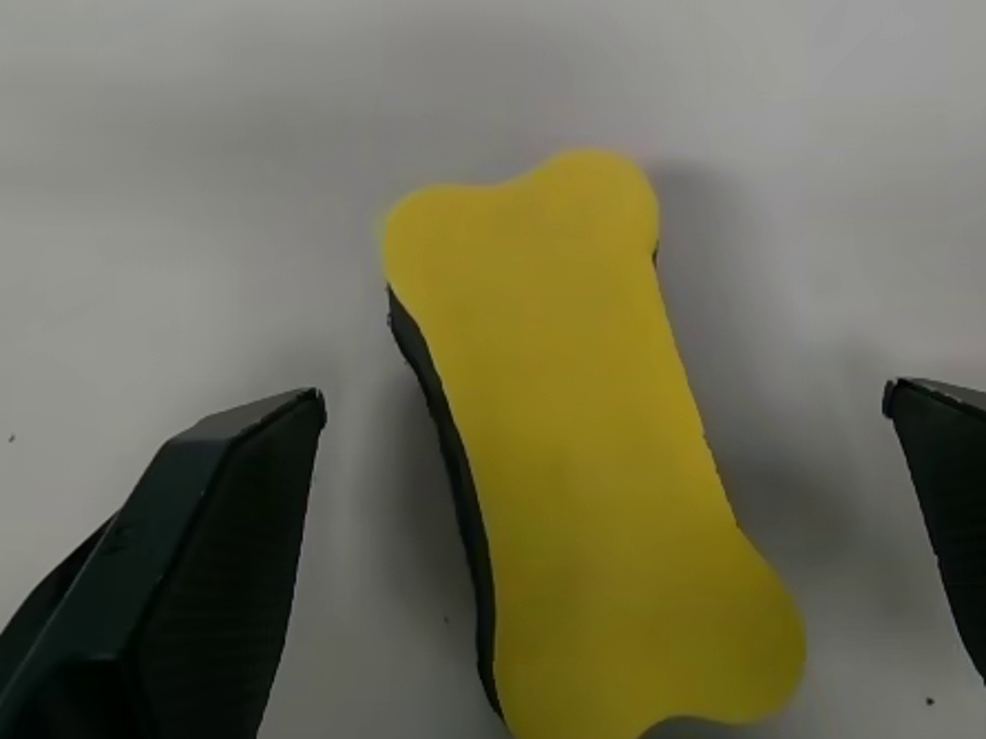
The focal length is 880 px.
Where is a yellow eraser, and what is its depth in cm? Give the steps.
Position in the image: (635, 609)
Endpoints: (507, 181), (662, 719)
Apparent size = √((662 − 507)² + (719 − 181)²) = 560 px
Physical size ≈ 6.4 cm
Depth = focal length × physical size ÷ apparent size = 880 × 6.4 ÷ 560 = 10.1 cm
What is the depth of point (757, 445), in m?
0.12
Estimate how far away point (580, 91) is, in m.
0.14
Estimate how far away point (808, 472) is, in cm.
11.6
